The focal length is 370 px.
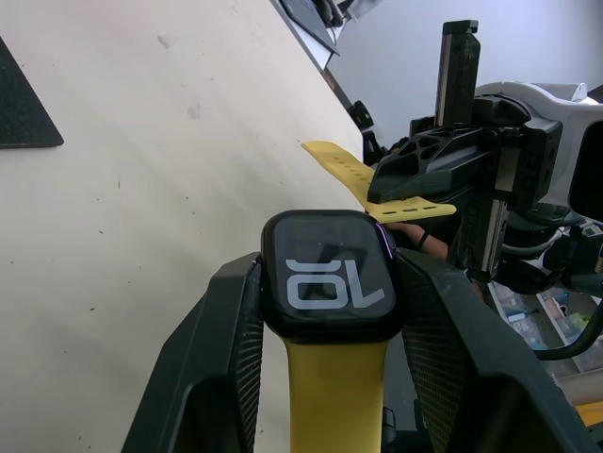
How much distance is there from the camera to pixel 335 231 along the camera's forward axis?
0.331 ft

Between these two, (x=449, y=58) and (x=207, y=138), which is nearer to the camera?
(x=449, y=58)

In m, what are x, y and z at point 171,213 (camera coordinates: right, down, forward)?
(-0.060, -0.007, 0.181)

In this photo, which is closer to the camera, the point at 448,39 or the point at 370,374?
the point at 370,374

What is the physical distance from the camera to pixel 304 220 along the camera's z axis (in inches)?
4.07

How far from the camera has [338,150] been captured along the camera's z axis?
0.559 feet

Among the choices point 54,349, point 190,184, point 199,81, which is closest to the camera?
point 54,349

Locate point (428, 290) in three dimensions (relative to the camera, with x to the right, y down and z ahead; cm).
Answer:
(2.7, 1.3, 7.5)

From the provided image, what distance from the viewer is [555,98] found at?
0.161 m

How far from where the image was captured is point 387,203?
114mm

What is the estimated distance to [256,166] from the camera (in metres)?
0.274

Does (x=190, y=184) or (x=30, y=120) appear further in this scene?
(x=190, y=184)

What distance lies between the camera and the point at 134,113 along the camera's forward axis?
19.6 cm

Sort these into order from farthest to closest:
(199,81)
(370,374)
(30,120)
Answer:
(199,81) > (30,120) > (370,374)

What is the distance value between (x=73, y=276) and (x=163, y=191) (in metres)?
0.067

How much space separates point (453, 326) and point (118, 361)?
0.112 meters

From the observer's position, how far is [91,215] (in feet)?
0.480

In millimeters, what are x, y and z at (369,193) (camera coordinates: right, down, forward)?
(23, -10, 114)

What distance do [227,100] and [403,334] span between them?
249mm

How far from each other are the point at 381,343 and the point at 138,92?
19.3 cm

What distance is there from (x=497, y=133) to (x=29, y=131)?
0.178m

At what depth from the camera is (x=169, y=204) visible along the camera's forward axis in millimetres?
184
